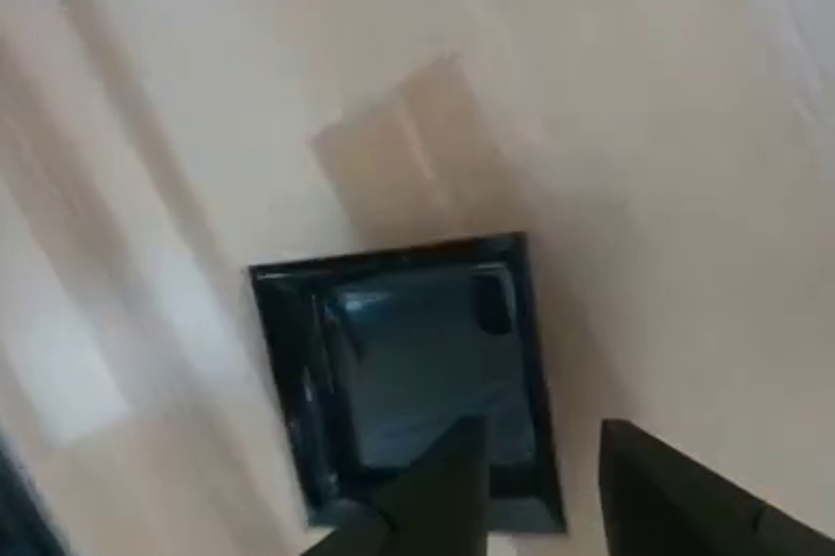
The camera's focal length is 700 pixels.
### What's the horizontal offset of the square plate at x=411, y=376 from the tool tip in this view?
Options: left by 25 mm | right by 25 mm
left by 25 mm

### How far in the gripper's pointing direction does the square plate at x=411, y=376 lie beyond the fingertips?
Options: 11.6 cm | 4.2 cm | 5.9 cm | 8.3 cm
4.2 cm

